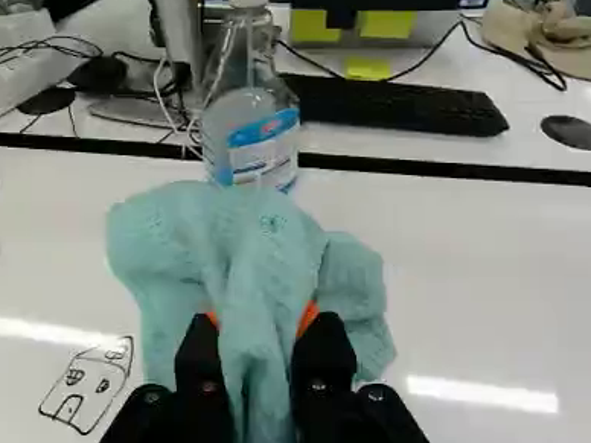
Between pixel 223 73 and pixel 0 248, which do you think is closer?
pixel 223 73

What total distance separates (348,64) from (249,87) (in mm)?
425

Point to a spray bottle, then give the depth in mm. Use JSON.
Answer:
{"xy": [256, 119], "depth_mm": 355}

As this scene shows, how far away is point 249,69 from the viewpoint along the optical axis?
33.4 cm

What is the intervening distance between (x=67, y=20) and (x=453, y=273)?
755 mm

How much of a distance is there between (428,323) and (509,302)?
0.292 ft

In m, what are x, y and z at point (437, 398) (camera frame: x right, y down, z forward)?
(0.115, 0.144, 0.300)

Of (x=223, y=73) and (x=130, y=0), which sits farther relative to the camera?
(x=130, y=0)

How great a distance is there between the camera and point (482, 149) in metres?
0.545

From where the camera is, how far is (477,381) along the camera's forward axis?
31.2 cm

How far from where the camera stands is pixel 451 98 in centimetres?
59.0

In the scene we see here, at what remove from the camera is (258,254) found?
0.413ft

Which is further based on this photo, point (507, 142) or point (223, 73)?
point (507, 142)

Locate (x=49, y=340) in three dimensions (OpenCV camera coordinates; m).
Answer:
(-0.222, 0.107, 0.302)

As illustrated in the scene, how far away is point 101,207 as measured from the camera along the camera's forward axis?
42.2 cm

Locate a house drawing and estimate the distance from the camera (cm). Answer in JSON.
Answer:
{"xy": [87, 384], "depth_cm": 28.0}

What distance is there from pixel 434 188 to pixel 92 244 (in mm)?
419

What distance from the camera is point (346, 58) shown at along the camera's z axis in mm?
728

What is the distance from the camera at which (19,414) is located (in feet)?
0.846

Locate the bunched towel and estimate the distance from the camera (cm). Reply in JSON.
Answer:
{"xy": [168, 254], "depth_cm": 14.3}
